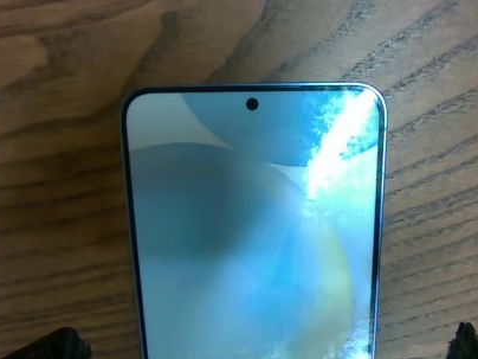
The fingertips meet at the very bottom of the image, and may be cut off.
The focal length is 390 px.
What planar nudge makes the fingers point straight at the phone located at 253,158, in millimetres?
Answer: left by 4 mm; up by 39 mm
gripper pushed 50 mm where it points... still short of the phone located at 253,158? Yes or no?
Answer: no
